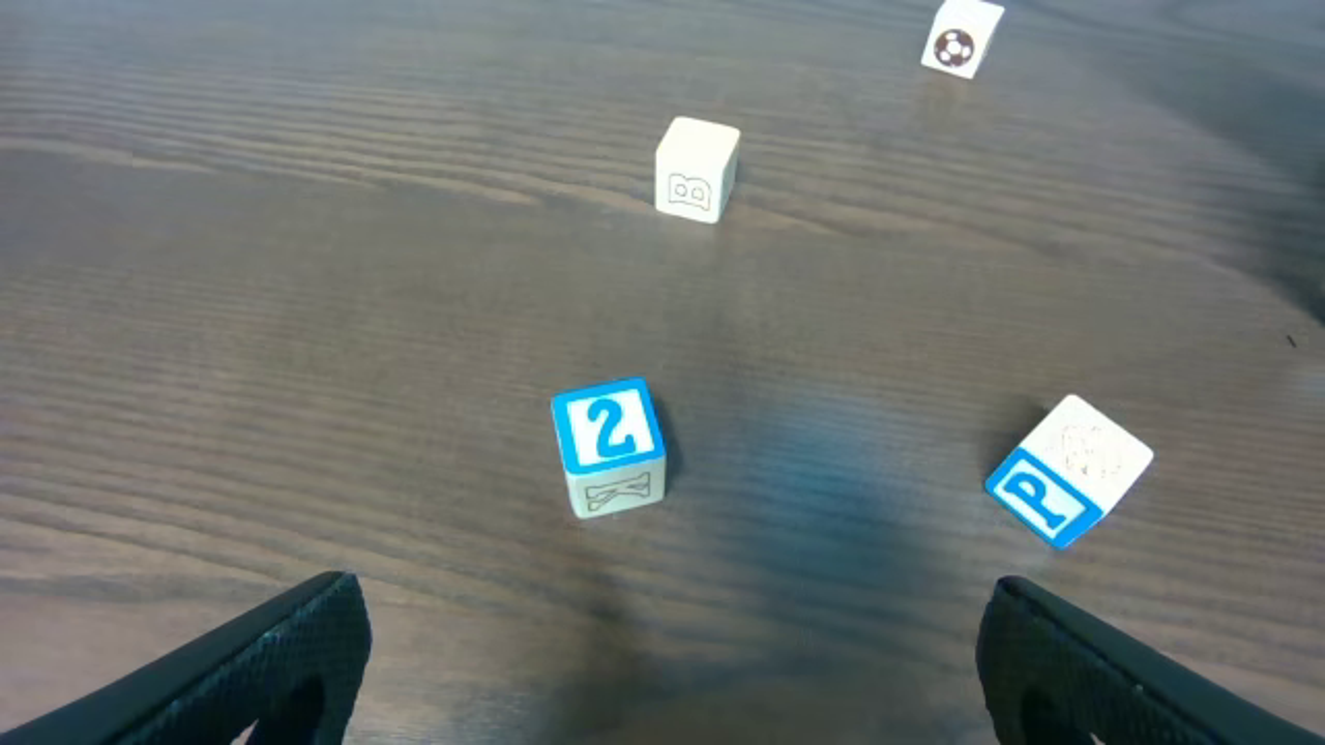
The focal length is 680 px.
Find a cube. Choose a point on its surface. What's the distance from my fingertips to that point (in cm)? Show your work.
Where the fingertips would meet: pixel (660, 612), depth ≈ 9.5 cm
Cube: pixel (1073, 466), depth ≈ 19.9 cm
Ahead = object depth - fingertip depth = 19.9 - 9.5 = 10.4 cm
Right of the fingertips ≈ 12.2 cm
Down from the fingertips ≈ -0.6 cm
Distance = sqrt(ahead^2 + right^2 + down^2) = sqrt(10.4^2 + 12.2^2 + (-0.6)^2) = 16.0 cm
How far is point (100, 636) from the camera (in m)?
0.194
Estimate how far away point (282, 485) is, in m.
0.223
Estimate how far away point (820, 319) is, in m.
0.270
